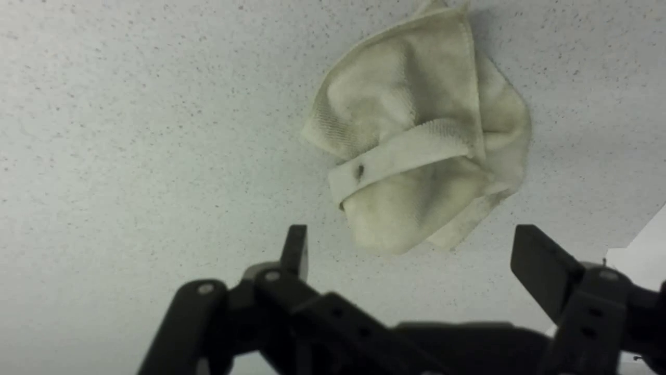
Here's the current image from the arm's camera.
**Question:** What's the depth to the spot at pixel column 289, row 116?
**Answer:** Around 30 cm

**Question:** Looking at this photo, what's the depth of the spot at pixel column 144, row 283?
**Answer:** Around 40 cm

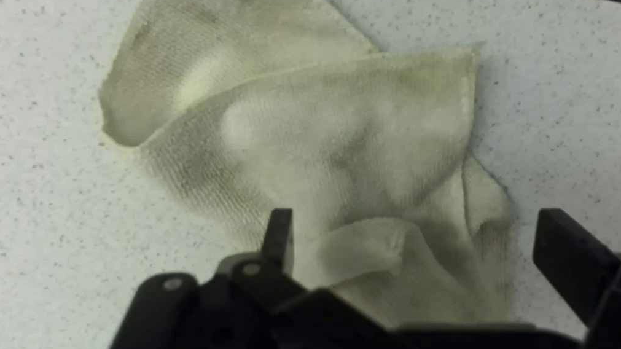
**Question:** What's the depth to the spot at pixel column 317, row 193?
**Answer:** Around 21 cm

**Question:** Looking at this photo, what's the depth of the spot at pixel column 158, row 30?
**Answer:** Around 20 cm

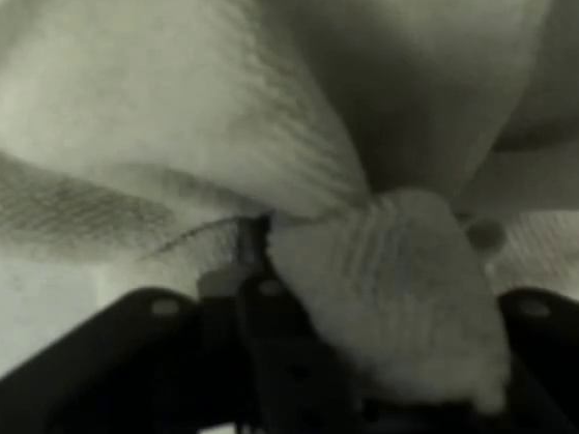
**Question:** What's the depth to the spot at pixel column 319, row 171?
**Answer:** Around 13 cm

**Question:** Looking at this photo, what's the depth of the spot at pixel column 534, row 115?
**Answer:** Around 16 cm

